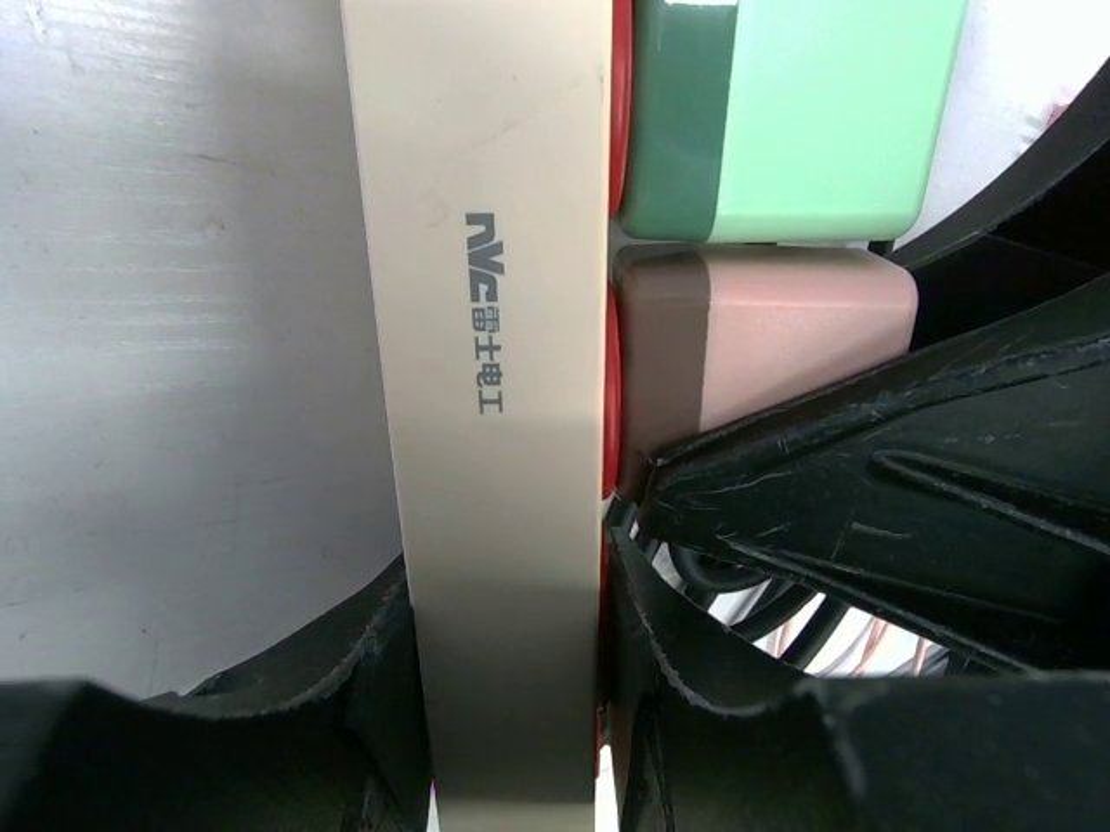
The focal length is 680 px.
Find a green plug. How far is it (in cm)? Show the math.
Position in the image: (784, 113)
Edges: (633, 118), (940, 122)
Size in pixels = √((940 - 633)² + (122 - 118)²) = 307 px
Actual size ≈ 4.4 cm
Distance from the camera = focal length · actual size / size in pixels = 680 · 4.4 / 307 = 9.7 cm
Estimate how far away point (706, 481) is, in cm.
10.6
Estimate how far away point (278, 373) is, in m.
0.12
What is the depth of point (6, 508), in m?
0.10
